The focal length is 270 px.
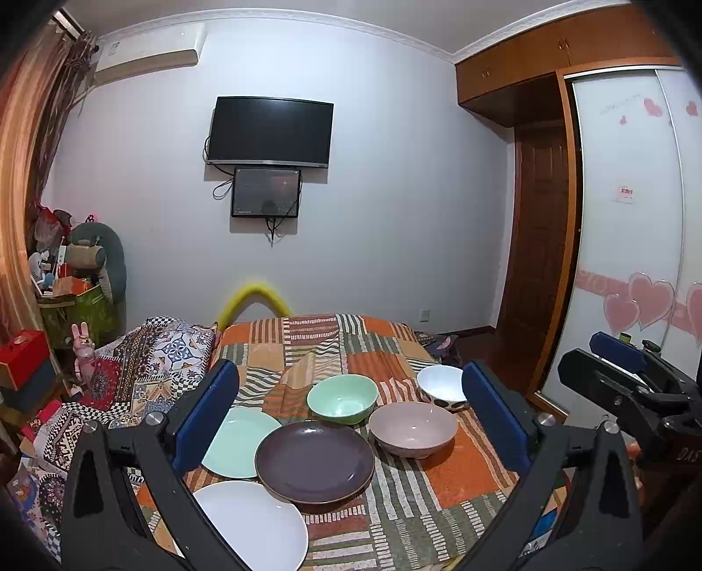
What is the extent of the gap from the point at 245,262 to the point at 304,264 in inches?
14.72

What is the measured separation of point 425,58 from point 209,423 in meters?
2.484

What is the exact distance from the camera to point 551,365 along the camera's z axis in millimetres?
1203

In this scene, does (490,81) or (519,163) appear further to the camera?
(519,163)

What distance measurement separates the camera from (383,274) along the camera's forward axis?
1.876 meters

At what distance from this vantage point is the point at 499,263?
7.496 feet

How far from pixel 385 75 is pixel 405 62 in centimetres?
25.8

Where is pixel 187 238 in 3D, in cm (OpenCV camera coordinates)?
(-98.5, -27.2, 137.5)

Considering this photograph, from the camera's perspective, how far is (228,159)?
4.222ft

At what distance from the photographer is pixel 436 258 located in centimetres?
200.5

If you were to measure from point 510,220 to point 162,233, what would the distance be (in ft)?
9.010

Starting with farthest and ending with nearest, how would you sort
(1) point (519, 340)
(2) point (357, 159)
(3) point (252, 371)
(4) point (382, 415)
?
(1) point (519, 340) > (2) point (357, 159) > (3) point (252, 371) > (4) point (382, 415)

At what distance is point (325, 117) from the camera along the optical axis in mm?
1413

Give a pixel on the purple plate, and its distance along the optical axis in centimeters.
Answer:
(313, 461), 37.3 centimeters

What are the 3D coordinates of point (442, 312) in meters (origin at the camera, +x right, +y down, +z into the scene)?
(0.748, 0.241, 2.161)

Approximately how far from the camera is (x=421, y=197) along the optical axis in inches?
72.31

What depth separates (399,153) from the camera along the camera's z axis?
1700 mm

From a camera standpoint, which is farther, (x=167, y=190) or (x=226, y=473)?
(x=167, y=190)
